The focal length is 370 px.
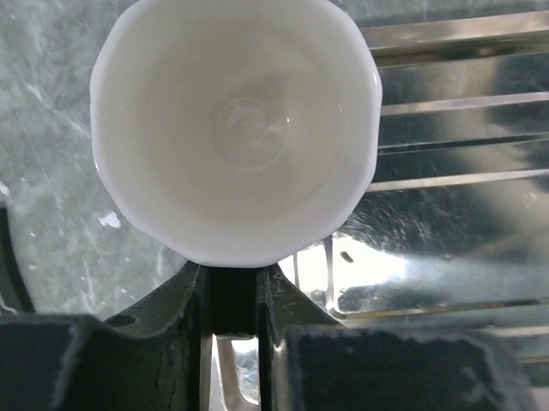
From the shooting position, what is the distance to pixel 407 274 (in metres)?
0.239

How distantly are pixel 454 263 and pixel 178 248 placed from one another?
7.71 inches

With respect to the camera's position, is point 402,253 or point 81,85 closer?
point 81,85

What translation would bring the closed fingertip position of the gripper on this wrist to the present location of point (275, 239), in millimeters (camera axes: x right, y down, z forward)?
(15, -9, -41)

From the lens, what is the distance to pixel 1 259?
0.725ft

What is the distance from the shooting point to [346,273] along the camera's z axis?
238mm

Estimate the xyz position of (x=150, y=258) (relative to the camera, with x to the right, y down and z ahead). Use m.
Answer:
(-0.079, 0.034, 0.232)

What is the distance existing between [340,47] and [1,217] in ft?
0.743

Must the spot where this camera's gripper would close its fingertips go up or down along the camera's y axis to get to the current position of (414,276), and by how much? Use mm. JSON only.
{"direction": "down", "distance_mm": 27}

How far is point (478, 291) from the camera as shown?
0.802 feet

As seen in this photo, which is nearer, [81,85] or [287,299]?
[287,299]

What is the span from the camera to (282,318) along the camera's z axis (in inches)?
3.04

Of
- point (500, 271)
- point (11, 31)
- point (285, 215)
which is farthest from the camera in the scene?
point (500, 271)

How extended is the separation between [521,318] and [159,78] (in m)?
0.266

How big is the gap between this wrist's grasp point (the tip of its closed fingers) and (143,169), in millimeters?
54

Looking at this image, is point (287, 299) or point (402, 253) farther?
point (402, 253)

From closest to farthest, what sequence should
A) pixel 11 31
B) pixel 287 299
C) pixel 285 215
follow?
1. pixel 287 299
2. pixel 285 215
3. pixel 11 31

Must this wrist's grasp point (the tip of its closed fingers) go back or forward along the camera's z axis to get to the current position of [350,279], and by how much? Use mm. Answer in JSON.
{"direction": "forward", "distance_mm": 90}

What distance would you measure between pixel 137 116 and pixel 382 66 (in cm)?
14.9

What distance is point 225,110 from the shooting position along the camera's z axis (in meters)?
0.158

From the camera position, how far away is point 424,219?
9.09 inches

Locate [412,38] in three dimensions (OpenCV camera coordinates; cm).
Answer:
(7.2, -8.7, 19.7)

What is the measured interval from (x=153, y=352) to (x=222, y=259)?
44 mm

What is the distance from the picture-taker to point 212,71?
13.1 cm

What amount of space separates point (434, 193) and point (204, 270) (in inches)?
6.51

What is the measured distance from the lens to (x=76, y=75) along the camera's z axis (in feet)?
0.667

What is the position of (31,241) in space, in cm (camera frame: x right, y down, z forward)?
(-15.5, 2.3, 22.6)
